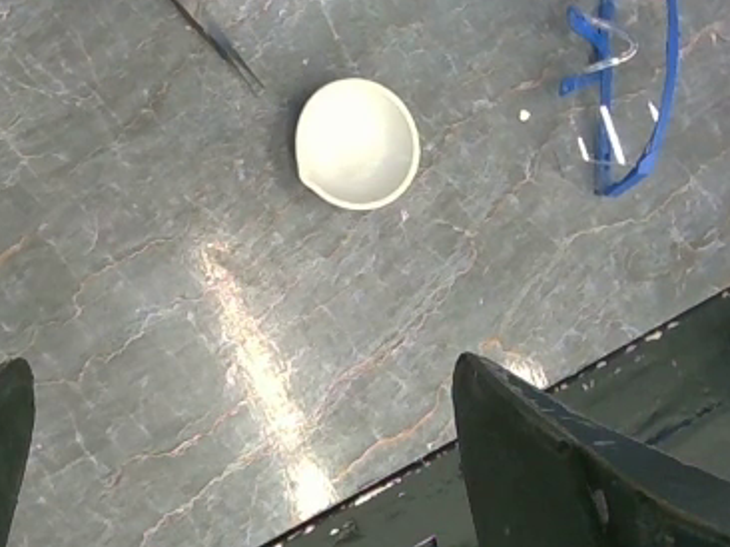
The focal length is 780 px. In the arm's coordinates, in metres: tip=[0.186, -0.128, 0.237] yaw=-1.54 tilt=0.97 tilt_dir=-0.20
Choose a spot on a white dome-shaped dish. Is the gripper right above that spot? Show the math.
White dome-shaped dish: pixel (356, 132)
Going straight down, the gripper lands at: (97, 341)
Offset right in the picture ~ 0.127 m
Offset up in the picture ~ 0.103 m
Picture right, in the arm's axes = (cos(yaw), sin(yaw)) = (cos(-1.54), sin(-1.54)) = (0.031, -1.000)
Picture up, in the arm's axes = (-sin(yaw), cos(yaw)) = (1.000, 0.031)
Move = offset right * picture right + offset up * picture up = 0.127 * (0.031, -1.000) + 0.103 * (1.000, 0.031) = (0.107, -0.124) m
New position = tip + move = (0.186, -0.128) + (0.107, -0.124) = (0.293, -0.252) m
Distance to move = sqrt(0.107**2 + (-0.124)**2) = 0.164 m
Lined up (within 0.02 m)? 0.164 >= 0.02, so no
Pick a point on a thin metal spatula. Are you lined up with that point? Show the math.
Thin metal spatula: pixel (188, 2)
Going straight down, the gripper lands at: (97, 341)
Offset right in the picture ~ 0.042 m
Offset up in the picture ~ 0.165 m
Picture right, in the arm's axes = (cos(yaw), sin(yaw)) = (cos(-1.54), sin(-1.54)) = (0.031, -1.000)
Picture up, in the arm's axes = (-sin(yaw), cos(yaw)) = (1.000, 0.031)
Move = offset right * picture right + offset up * picture up = 0.042 * (0.031, -1.000) + 0.165 * (1.000, 0.031) = (0.166, -0.037) m
New position = tip + move = (0.186, -0.128) + (0.166, -0.037) = (0.352, -0.165) m
Distance to move = sqrt(0.166**2 + (-0.037)**2) = 0.170 m
Lined up (within 0.02 m)? 0.170 >= 0.02, so no
